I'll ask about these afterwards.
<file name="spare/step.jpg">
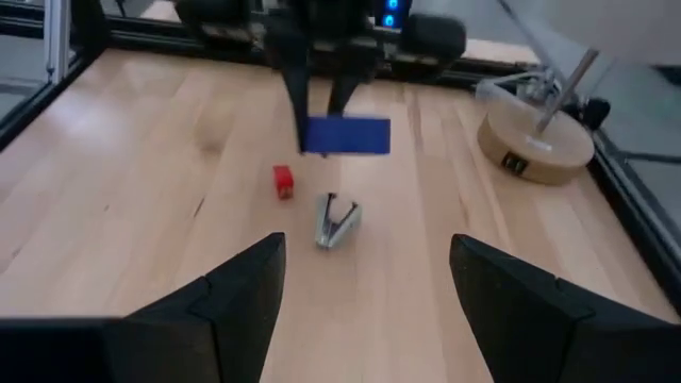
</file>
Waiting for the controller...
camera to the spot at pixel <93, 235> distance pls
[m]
0.321 meters

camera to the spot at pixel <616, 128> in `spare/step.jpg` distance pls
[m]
2.080 meters

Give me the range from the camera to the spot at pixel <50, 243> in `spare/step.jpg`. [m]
0.312 meters

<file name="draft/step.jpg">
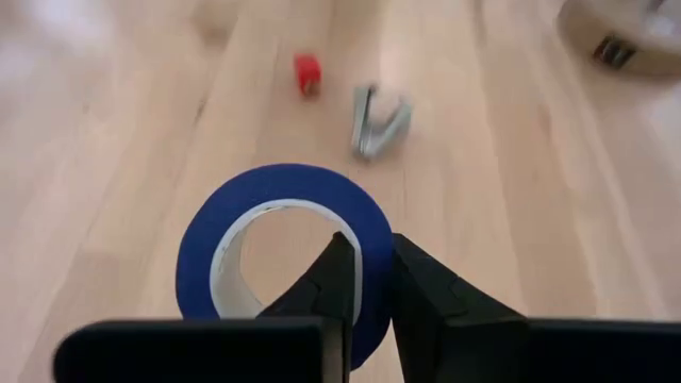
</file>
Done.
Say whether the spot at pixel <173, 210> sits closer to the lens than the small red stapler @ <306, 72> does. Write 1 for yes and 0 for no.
1

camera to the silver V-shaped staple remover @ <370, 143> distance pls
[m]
0.262 meters

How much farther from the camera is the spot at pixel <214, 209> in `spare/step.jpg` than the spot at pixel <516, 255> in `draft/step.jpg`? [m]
0.127 meters

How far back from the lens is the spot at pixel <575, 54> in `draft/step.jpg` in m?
0.337 meters

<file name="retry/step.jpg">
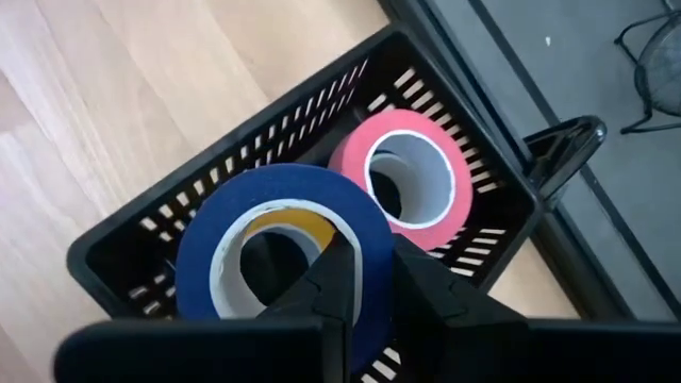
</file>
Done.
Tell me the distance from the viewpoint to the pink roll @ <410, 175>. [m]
0.159 meters

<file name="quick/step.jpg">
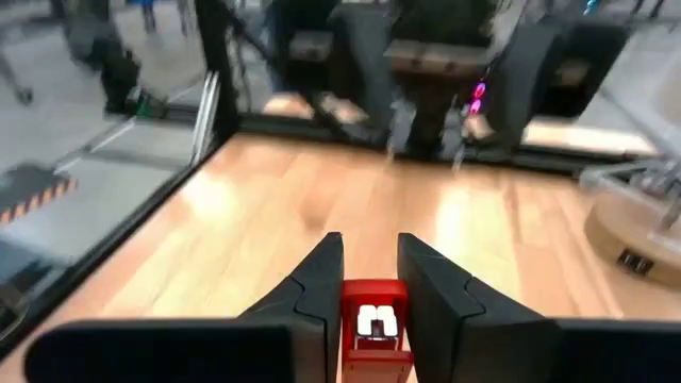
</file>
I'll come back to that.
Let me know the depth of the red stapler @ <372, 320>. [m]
0.082 meters

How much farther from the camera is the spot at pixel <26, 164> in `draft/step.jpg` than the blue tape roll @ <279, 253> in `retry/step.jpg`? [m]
0.080 meters

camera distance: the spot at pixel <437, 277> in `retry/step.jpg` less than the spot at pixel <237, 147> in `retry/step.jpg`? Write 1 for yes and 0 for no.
1

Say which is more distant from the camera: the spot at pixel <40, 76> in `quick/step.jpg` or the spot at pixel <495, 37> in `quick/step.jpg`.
The spot at pixel <40, 76> in `quick/step.jpg`

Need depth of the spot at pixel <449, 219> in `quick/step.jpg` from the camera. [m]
0.463 meters

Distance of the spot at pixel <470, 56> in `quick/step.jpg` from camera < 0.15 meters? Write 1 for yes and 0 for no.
0

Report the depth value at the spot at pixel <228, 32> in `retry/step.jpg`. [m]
0.180 meters

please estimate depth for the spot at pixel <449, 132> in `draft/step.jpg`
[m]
0.279 meters

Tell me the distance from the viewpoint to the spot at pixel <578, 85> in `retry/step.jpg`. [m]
1.535 meters

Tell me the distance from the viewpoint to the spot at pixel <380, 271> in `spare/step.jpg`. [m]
0.328 meters

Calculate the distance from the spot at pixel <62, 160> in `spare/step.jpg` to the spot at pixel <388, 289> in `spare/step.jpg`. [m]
0.376 meters

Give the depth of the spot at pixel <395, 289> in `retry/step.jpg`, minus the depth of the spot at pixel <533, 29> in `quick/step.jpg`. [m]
-0.089 meters

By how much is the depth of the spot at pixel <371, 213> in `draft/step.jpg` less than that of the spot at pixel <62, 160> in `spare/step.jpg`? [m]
0.279 meters

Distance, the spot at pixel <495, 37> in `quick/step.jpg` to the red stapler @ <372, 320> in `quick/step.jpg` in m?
0.179 meters

